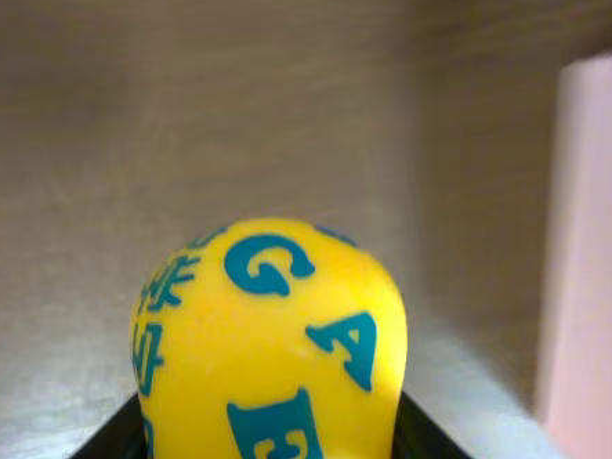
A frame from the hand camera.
1. In three-dimensional space, how far apart are the spot at pixel (73, 36) and the spot at pixel (415, 418)?
Roughly 7.2 in.
2. For the spot at pixel (73, 36) and the spot at pixel (415, 418), whose distance to the camera is larger?
The spot at pixel (73, 36).
3. Estimate, in the real 3D scene, the distance from the spot at pixel (379, 36) to the spot at pixel (517, 391).
Roughly 7.5 in.
4. Is the spot at pixel (379, 36) more in the foreground than the spot at pixel (308, 315)?
No.
5. distance from camera to the spot at pixel (517, 391)?
Roughly 9.5 in.
6. Along the viewing direction, how far away is the spot at pixel (361, 28)?
Roughly 7.2 in.
7. What's the as-the-crow-flies distance from the spot at pixel (361, 28) to the spot at pixel (603, 237)?
Roughly 5.3 in.
8. Please report the distance between the lens and the spot at pixel (603, 237).
Roughly 7.7 in.
